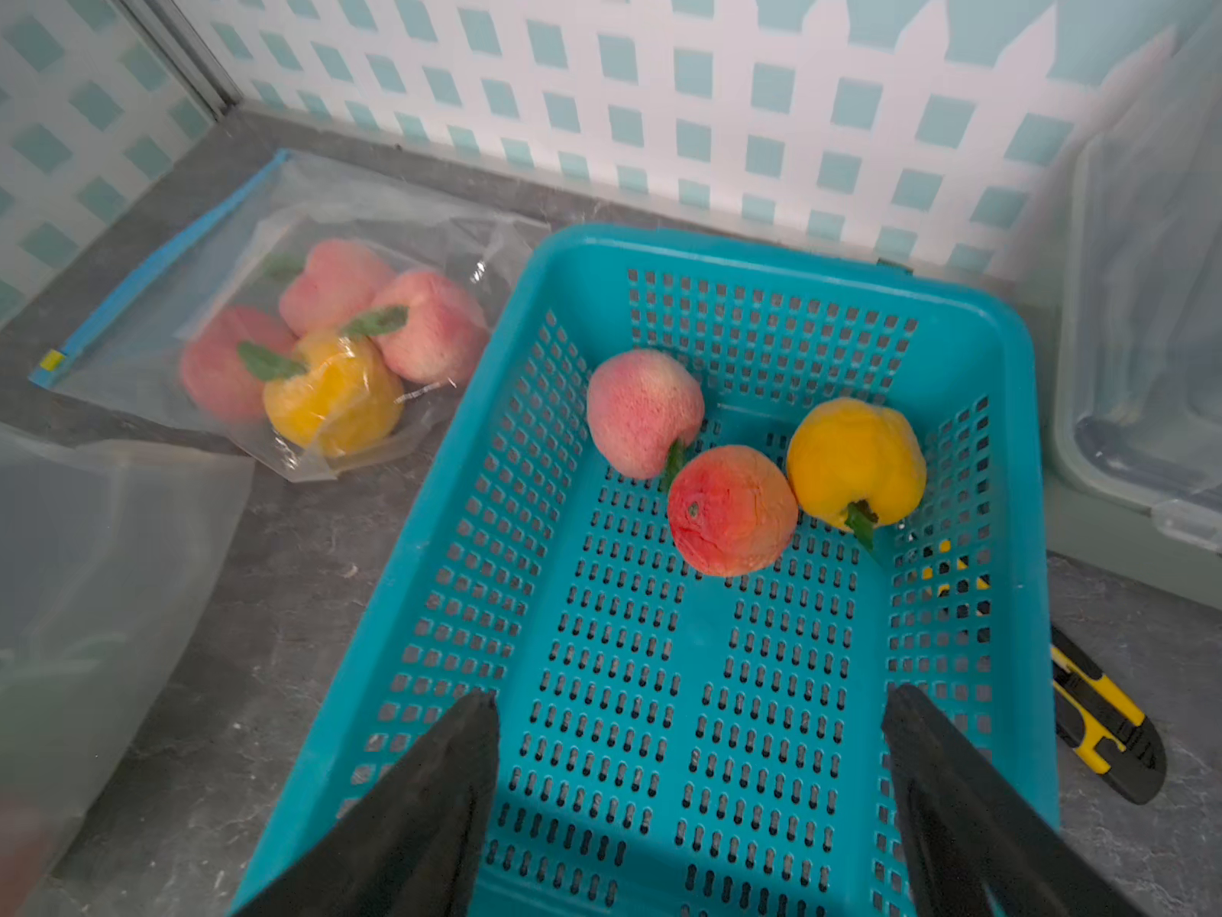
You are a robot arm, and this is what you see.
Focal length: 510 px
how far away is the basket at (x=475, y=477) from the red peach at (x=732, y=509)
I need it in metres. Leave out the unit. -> 0.126
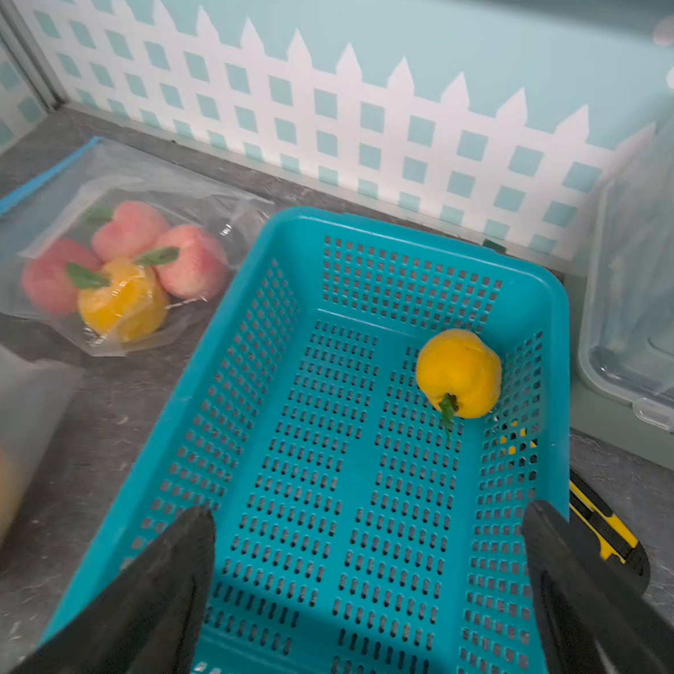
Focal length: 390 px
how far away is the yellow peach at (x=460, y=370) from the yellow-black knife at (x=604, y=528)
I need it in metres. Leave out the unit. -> 0.165
